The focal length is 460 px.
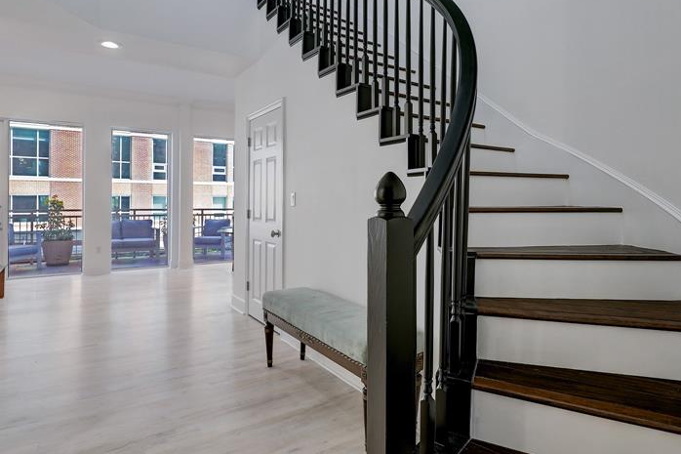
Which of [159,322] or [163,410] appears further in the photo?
[159,322]

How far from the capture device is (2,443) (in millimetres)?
2449

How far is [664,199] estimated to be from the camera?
207 cm

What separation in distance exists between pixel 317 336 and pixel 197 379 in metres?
1.05

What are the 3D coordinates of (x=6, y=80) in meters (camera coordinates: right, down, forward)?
(-4.65, -2.07, 6.75)

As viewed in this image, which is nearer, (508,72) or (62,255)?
(508,72)

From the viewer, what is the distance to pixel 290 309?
304cm

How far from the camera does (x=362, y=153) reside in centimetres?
288

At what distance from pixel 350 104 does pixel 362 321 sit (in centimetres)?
139

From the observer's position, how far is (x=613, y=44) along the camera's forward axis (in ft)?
7.72

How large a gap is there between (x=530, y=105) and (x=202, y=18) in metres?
2.74

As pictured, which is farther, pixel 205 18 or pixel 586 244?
pixel 205 18

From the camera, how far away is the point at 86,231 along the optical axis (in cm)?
729

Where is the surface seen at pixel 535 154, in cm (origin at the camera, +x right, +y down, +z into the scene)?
(127, -47, 289)

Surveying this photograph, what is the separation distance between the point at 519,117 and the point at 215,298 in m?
4.23

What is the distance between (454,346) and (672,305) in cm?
95

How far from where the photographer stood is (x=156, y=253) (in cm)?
885

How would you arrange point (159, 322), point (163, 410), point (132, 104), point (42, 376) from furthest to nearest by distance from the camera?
point (132, 104), point (159, 322), point (42, 376), point (163, 410)

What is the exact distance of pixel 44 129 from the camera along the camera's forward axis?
747 cm

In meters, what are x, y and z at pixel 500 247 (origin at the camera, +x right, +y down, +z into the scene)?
(0.78, 0.10, 2.16)

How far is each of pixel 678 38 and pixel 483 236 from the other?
4.20 feet

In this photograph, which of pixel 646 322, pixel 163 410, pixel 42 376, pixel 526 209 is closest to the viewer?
pixel 646 322

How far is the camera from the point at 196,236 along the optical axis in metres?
8.81
